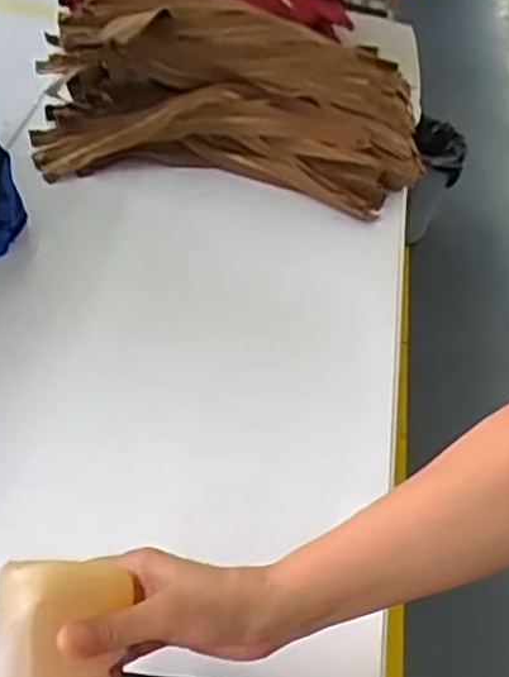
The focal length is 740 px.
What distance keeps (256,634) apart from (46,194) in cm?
62.8

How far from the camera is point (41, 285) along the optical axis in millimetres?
801

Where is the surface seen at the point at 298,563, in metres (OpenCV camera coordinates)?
(0.024, 0.126, 0.399)

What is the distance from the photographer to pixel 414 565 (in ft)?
1.276

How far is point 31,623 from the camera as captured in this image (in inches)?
13.85

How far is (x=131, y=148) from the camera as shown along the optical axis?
0.903 meters

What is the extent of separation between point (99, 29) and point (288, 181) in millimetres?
253

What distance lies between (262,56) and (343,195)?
195 millimetres

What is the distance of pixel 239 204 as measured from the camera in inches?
35.76

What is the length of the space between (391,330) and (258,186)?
25.5 centimetres

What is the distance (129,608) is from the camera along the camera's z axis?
373 mm

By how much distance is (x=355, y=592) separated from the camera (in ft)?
1.282

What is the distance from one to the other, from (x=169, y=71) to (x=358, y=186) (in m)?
0.247

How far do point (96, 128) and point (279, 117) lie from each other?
20.3 centimetres

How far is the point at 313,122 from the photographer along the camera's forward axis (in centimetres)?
91.5

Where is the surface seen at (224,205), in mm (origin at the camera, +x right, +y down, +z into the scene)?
(-31, -144, 904)

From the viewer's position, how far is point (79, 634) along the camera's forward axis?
35.2 centimetres

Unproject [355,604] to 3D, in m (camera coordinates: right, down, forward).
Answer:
(0.057, 0.150, 0.395)
